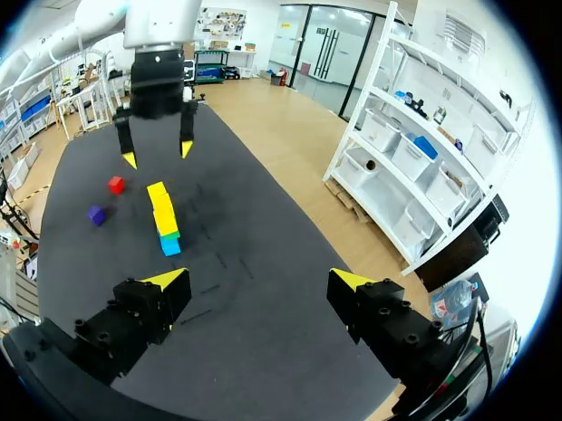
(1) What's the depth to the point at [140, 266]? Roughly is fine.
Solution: Maybe 27 cm.
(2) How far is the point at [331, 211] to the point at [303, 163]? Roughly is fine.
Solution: roughly 58 cm
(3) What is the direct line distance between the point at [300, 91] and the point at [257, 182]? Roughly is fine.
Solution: ~363 cm
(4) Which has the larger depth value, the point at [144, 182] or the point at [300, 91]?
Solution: That's the point at [300, 91].
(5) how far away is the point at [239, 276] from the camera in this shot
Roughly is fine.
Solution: 31 cm, roughly.
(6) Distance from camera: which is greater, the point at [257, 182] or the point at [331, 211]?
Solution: Farther: the point at [331, 211]
